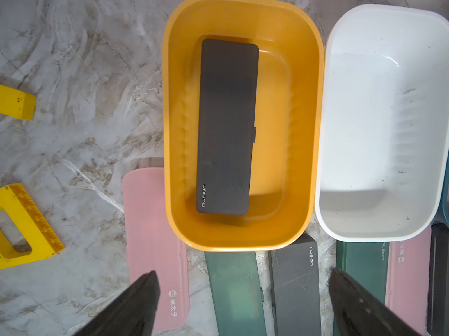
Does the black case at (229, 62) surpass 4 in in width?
No
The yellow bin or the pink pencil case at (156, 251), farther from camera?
The pink pencil case
